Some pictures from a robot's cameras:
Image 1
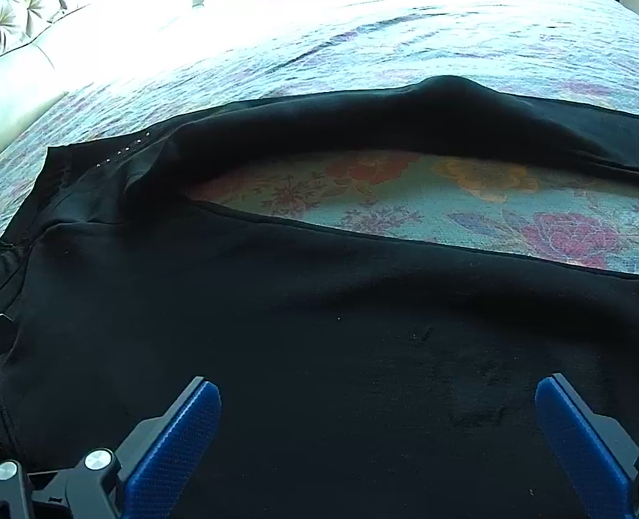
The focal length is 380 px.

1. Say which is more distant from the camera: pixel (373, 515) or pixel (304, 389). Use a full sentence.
Of pixel (373, 515) and pixel (304, 389), the one farther from the camera is pixel (304, 389).
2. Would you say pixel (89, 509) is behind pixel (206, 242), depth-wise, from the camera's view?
no
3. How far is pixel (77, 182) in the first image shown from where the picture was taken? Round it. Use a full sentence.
The distance from the camera to pixel (77, 182) in the first image shown comes out to 42 cm.
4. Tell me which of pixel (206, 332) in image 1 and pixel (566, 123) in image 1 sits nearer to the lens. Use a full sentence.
Out of pixel (206, 332) in image 1 and pixel (566, 123) in image 1, closest to the camera is pixel (206, 332) in image 1.
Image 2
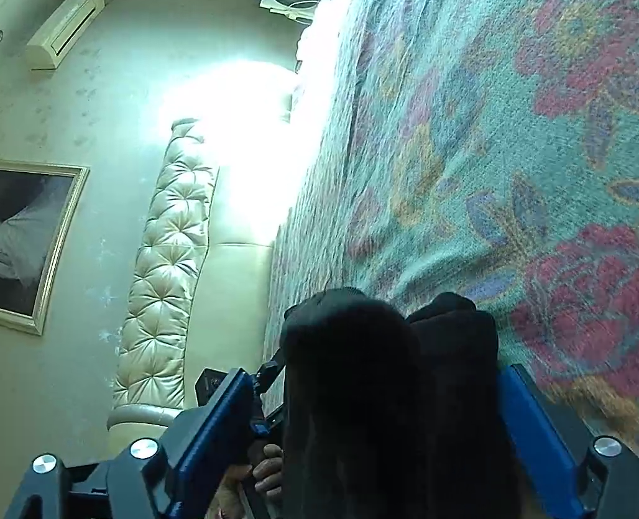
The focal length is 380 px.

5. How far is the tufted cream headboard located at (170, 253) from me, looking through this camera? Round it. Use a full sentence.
The camera sees the tufted cream headboard located at (170, 253) at a depth of 138 cm.
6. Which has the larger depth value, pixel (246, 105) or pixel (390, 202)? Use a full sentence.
Ranking pixel (246, 105) and pixel (390, 202) by depth, the farther comes out as pixel (246, 105).
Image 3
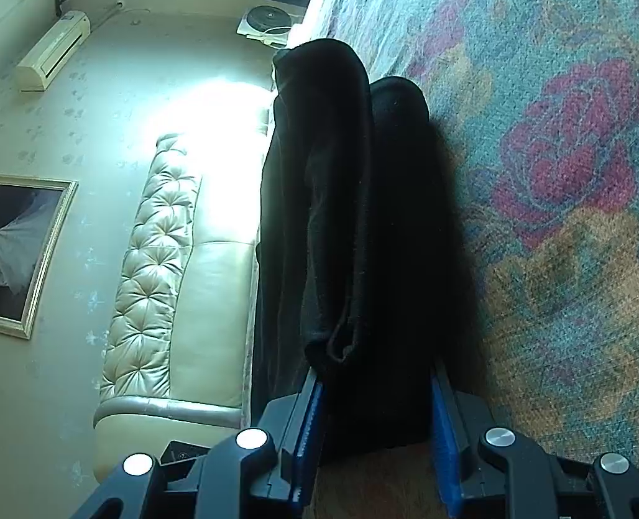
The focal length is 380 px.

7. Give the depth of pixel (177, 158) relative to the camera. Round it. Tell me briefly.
The z-distance from the camera to pixel (177, 158) is 165 cm.
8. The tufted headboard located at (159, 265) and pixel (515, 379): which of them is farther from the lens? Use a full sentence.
Of the tufted headboard located at (159, 265) and pixel (515, 379), the one sitting further away is the tufted headboard located at (159, 265).
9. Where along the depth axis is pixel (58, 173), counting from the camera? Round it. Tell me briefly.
The picture puts pixel (58, 173) at a depth of 175 cm.
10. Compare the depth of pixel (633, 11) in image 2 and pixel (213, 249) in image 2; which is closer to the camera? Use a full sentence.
In the depth comparison of pixel (633, 11) in image 2 and pixel (213, 249) in image 2, the closer one is pixel (633, 11) in image 2.
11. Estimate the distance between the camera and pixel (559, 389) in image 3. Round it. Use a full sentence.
The distance from the camera to pixel (559, 389) in image 3 comes out to 8 cm.
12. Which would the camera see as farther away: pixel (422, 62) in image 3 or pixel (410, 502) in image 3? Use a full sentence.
Between pixel (422, 62) in image 3 and pixel (410, 502) in image 3, the more distant from the lens is pixel (422, 62) in image 3.
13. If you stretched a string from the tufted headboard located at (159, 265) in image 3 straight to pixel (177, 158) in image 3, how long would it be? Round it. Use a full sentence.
The distance separating the tufted headboard located at (159, 265) in image 3 and pixel (177, 158) in image 3 is roughly 55 cm.
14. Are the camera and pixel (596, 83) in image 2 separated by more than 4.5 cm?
yes
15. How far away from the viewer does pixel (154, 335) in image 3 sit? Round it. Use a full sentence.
The picture puts pixel (154, 335) in image 3 at a depth of 125 cm.
